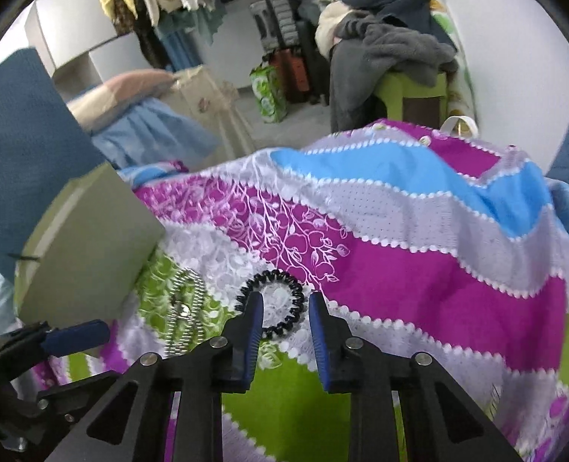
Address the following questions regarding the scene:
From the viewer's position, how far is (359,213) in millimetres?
200

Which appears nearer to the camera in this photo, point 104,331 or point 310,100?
point 104,331

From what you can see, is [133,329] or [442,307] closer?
[442,307]

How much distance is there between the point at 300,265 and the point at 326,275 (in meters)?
0.024

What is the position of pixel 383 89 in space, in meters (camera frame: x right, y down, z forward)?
(0.229, -0.332, 0.429)

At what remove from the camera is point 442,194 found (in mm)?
167

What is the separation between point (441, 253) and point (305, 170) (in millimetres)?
166

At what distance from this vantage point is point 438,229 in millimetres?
156

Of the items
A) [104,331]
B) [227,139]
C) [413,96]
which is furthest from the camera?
[227,139]

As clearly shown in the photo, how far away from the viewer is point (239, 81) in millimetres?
2058

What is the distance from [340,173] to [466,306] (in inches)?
6.81

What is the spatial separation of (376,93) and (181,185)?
1.571 feet

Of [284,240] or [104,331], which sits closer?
[104,331]

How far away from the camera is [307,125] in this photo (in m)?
1.240

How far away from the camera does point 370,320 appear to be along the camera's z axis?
0.452ft

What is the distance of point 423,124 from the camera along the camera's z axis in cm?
49.9

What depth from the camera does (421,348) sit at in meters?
0.115

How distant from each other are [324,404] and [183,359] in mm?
94

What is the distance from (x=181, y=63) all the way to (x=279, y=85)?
1.419 m

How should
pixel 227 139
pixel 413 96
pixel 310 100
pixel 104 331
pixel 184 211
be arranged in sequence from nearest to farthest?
pixel 104 331, pixel 184 211, pixel 413 96, pixel 227 139, pixel 310 100

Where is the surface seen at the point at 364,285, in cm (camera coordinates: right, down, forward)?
(5.8, 3.9, 15.8)

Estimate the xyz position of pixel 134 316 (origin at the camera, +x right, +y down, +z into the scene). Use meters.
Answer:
(-0.139, 0.078, 0.171)

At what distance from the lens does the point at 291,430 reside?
0.329ft
